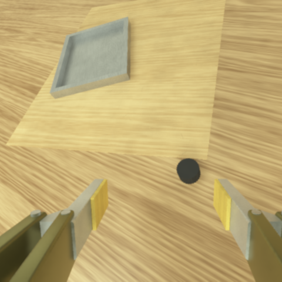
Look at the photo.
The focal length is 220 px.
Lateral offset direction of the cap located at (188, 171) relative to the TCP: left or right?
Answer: Right.
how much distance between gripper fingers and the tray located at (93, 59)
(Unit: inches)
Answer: 10.7 inches.
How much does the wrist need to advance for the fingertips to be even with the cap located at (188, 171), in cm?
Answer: 3.5 centimetres.
